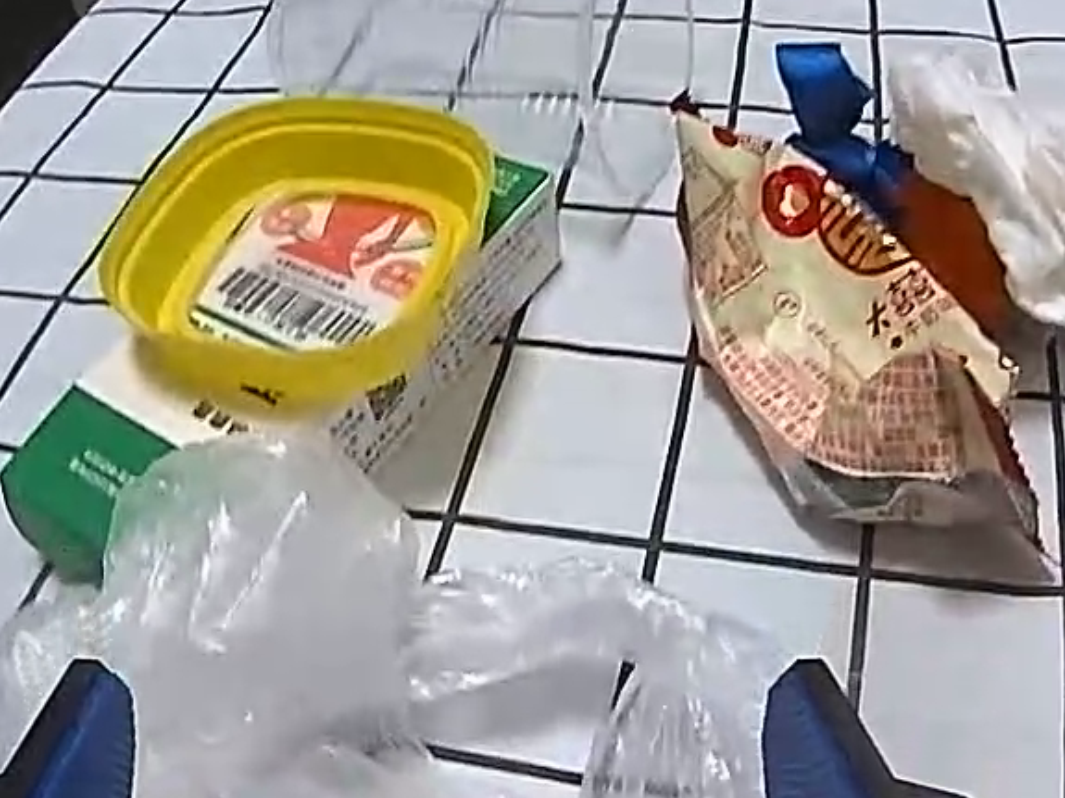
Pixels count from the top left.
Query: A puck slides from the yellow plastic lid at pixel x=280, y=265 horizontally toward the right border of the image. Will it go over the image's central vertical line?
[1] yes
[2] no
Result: 1
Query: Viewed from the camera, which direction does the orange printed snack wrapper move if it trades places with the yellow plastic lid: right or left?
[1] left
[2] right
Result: 1
